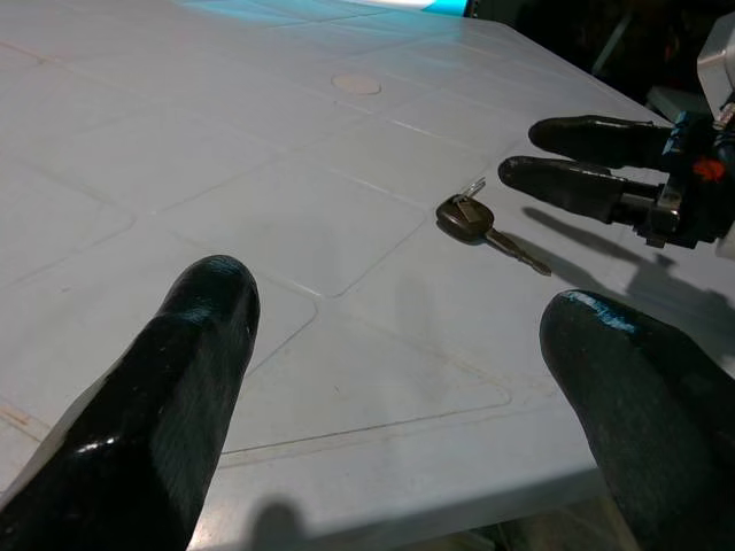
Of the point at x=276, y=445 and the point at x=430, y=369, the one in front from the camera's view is the point at x=276, y=445.
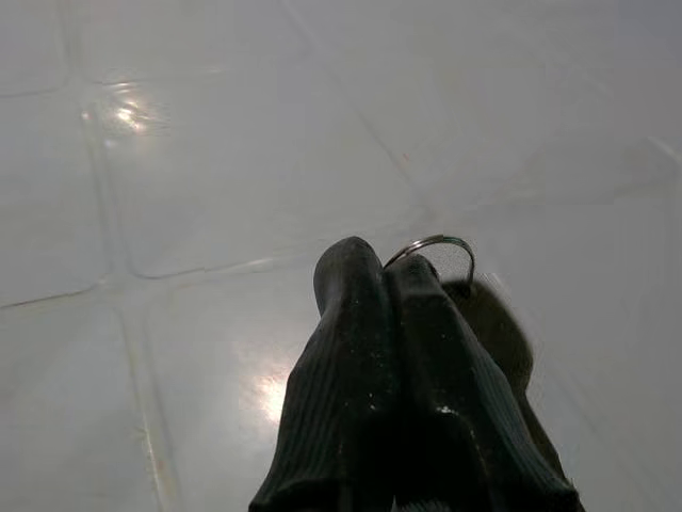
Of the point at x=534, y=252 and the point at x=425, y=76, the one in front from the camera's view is the point at x=534, y=252.
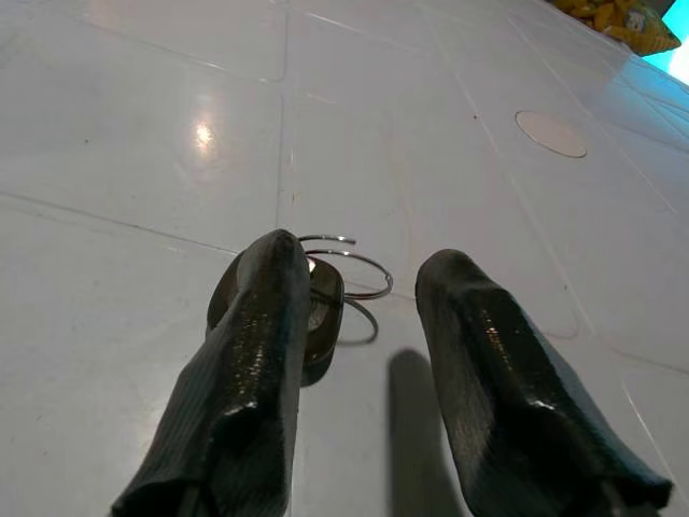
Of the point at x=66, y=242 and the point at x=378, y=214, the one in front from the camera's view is the point at x=66, y=242.
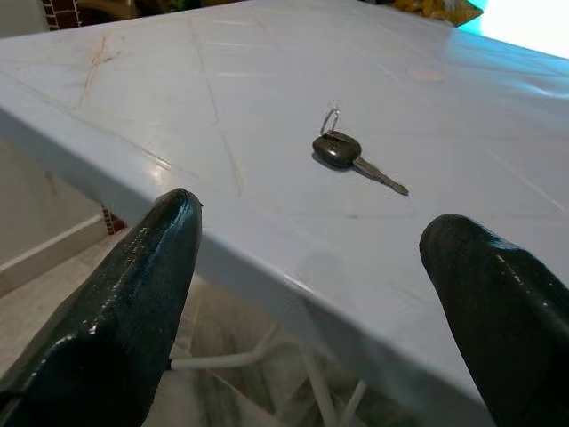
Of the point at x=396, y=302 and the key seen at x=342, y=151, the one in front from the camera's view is the point at x=396, y=302.
